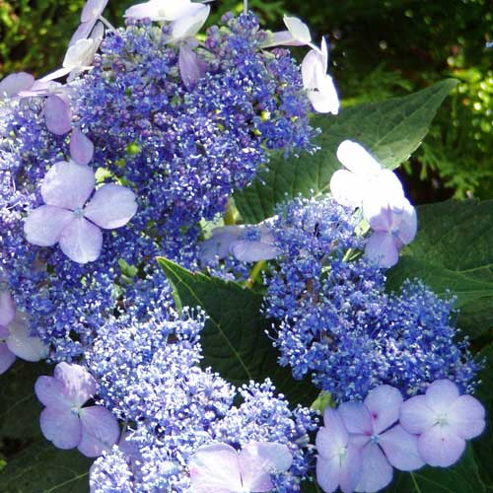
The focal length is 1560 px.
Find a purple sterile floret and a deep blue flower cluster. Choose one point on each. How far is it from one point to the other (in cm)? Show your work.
Purple sterile floret: at (73, 413), depth: about 47.8 cm
Deep blue flower cluster: at (355, 313), depth: about 46.7 cm
Offset across the image: about 9.1 cm
Depth offset = 47.8 - 46.7 = 1.1 cm
Straight-line distance = sqrt(offset across the image^2 + depth offset^2) = sqrt(9.1^2 + 1.1^2) = 9.2 cm
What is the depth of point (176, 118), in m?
0.487
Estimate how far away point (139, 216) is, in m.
0.495
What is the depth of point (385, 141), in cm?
56.1
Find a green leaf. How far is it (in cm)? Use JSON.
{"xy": [355, 124], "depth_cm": 56.8}
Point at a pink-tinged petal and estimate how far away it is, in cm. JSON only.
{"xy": [111, 206], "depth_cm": 48.5}
